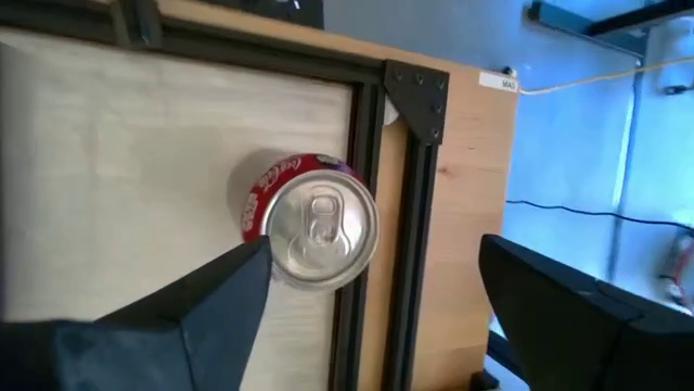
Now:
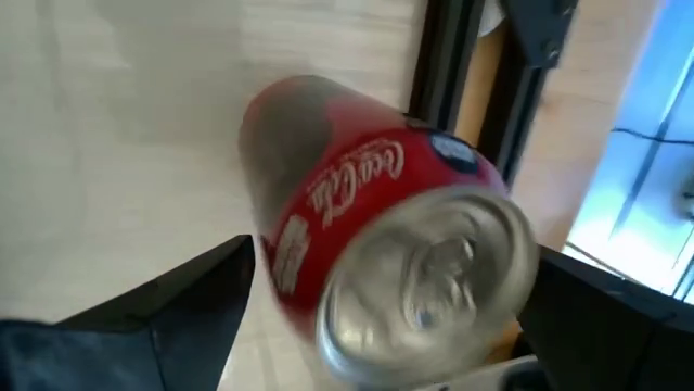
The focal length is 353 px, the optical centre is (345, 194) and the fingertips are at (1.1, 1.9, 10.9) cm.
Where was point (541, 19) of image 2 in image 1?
[423, 114]
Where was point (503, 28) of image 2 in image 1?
[403, 125]
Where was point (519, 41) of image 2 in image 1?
[412, 129]
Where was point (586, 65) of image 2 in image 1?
[470, 145]
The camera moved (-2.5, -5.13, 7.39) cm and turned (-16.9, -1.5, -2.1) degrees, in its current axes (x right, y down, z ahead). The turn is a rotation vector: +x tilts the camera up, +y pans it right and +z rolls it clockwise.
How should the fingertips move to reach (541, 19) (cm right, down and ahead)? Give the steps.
In image 1: (423, 114)
Lens distortion: small
With the camera's turn undone = (423, 114) rotated by (16.9, 1.5, 2.1) degrees = (448, -4)
Disparity in x = 448 − 541 = -93 px
Pixels from centre = 448 − 345 = 103 px
Depth = (focal length × move right − pixels from centre × move ahead) ÷ disparity = (353 × (-2.5) − 103 × 7.39) ÷ (-93) = (-882.5 − 761.17) ÷ (-93) = -1643.67 ÷ (-93) = 17.7 cm
Right of the camera ≈ 10.1 cm
Down from the camera ≈ -9.0 cm
From the fingertips = (right, down, depth) − fingertips = (10.1, -9.0, 17.7) − (1.1, 1.9, 10.9) = (9.0, -10.9, 6.8) cm
Between the fingers? no
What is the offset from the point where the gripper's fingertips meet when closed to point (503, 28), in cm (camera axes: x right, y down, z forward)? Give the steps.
In image 1: (403, 125)
Lens distortion: small
With the camera's turn undone = (403, 125) rotated by (16.9, 1.5, 2.1) degrees = (424, 9)
Disparity in x = 424 − 503 = -79 px
Pixels from centre = 424 − 345 = 79 px
Depth = (focal length × move right − pixels from centre × move ahead) ÷ disparity = (353 × (-2.5) − 79 × 7.39) ÷ (-79) = (-882.5 − 583.81) ÷ (-79) = -1466.31 ÷ (-79) = 18.6 cm
Right of the camera ≈ 8.5 cm
Down from the camera ≈ -8.8 cm
From the fingertips = (right, down, depth) − fingertips = (8.5, -8.8, 18.6) − (1.1, 1.9, 10.9) = (7.4, -10.7, 7.7) cm
Between the fingers? no
